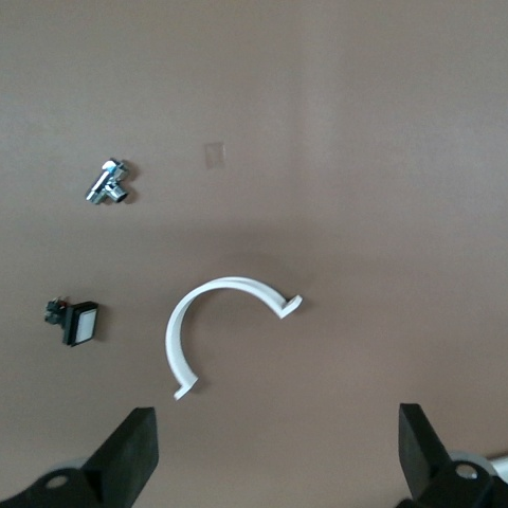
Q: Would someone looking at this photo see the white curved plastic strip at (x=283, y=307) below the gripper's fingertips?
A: No.
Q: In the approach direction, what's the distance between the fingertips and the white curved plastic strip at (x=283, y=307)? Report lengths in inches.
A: 12.1
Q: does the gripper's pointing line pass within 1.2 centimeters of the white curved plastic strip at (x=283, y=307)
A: No.
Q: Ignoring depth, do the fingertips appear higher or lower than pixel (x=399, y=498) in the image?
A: Higher.
